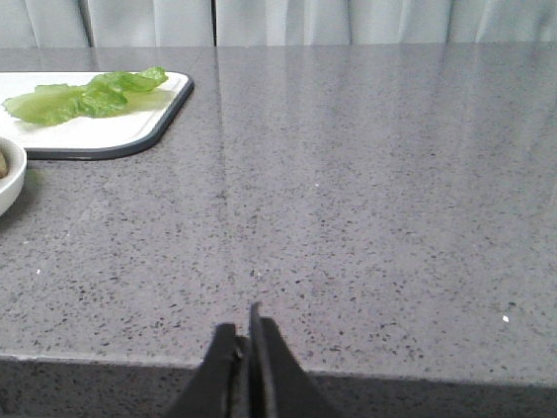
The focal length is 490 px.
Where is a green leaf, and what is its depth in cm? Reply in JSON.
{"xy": [82, 98], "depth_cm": 45.3}
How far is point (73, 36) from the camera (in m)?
0.75
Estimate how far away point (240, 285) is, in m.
0.24
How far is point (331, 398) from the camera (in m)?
0.20
